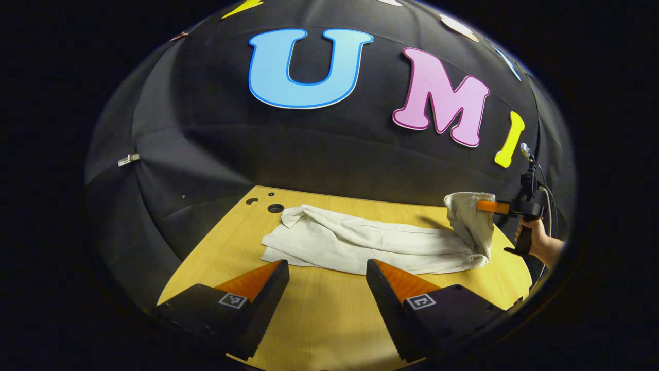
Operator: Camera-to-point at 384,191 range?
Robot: 22.5 inches.
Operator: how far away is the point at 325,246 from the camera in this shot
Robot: 15.3 inches.
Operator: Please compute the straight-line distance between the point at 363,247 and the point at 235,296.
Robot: 14.5 inches.
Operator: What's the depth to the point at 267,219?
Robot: 18.3 inches.
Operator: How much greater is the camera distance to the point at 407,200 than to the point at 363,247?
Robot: 7.7 inches.
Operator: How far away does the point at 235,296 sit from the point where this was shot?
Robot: 2.8 inches.
